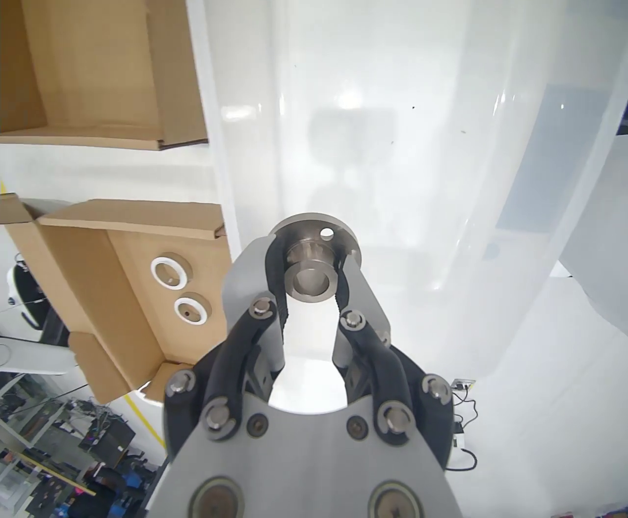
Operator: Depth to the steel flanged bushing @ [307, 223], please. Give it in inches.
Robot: ~4.7 in
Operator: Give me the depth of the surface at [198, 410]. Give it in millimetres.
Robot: ~68 mm
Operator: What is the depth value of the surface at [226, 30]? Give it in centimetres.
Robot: ~17.3 cm
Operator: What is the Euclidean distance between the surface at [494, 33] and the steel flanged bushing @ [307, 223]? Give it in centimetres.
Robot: ~19.2 cm
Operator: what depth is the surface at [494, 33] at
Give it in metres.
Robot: ~0.143 m
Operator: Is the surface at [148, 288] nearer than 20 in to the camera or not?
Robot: yes
